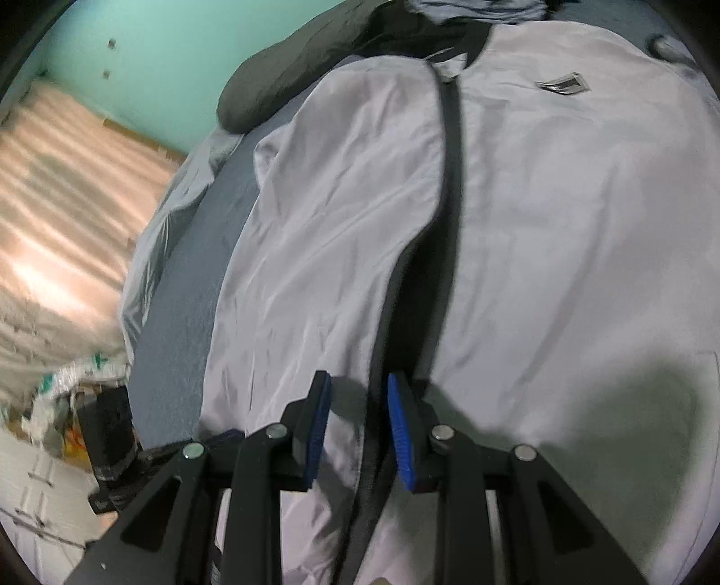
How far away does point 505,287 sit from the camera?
0.106m

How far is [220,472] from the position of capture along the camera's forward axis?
6.6cm

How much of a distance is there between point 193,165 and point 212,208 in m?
0.735

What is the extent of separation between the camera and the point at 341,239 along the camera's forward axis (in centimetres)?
18.5

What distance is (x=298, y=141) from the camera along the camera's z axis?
216 mm

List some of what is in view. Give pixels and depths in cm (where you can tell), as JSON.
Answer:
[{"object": "jacket", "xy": [563, 225], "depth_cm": 9.4}, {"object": "wooden floor", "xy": [68, 203]}]

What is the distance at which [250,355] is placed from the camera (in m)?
0.212

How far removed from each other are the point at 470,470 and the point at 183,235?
103.5cm

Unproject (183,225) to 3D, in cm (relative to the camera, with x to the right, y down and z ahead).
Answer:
(-67.9, -31.1, 88.9)

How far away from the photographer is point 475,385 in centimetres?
10.0

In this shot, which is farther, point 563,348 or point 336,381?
point 336,381

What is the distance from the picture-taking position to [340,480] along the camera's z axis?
0.115m

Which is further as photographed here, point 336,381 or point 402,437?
point 336,381

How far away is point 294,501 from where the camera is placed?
4.98 inches

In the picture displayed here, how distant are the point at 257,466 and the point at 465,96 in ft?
0.845

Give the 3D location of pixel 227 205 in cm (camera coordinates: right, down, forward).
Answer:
(-30.0, -23.0, 55.8)

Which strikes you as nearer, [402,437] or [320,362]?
[402,437]
